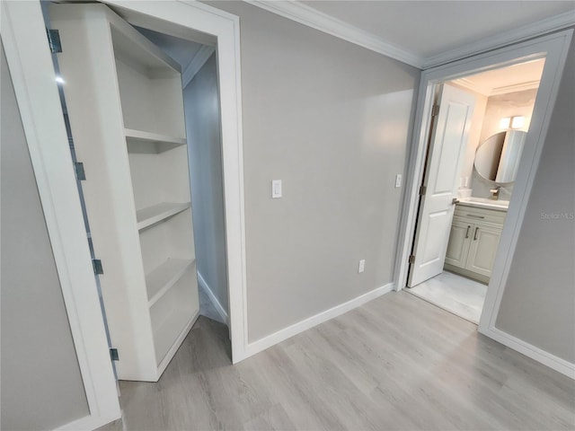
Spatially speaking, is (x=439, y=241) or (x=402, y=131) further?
(x=439, y=241)

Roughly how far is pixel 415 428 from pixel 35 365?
1.87 meters

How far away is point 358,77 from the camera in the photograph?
5.63ft

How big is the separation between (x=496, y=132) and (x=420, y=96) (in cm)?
165

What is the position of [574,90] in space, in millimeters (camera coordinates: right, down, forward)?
(1754, -766, 1422)

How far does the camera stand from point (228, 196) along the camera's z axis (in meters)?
1.38

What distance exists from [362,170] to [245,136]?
3.45ft

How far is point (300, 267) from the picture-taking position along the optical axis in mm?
1811

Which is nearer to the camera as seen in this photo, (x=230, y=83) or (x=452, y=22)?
(x=230, y=83)

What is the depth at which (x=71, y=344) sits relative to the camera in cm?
111

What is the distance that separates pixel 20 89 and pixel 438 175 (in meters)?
3.01

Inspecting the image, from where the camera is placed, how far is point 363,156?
75.3 inches

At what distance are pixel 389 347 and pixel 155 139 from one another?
2182 mm

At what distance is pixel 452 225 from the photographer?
2.94 metres

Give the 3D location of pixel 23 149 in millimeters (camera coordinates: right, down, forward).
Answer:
(-1017, -255, 897)

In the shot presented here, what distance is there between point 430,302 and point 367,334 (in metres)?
0.91

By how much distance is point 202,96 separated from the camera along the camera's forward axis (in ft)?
6.25

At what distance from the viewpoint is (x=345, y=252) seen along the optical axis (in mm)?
2064

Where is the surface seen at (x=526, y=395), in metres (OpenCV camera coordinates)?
(1.48, 1.12, 1.45)

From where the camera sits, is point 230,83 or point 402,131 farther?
point 402,131

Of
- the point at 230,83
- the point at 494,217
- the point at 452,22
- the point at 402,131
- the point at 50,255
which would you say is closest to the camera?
the point at 50,255

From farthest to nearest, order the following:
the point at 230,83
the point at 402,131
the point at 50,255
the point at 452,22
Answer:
the point at 402,131 > the point at 452,22 > the point at 230,83 > the point at 50,255

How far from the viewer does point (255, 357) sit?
170 cm
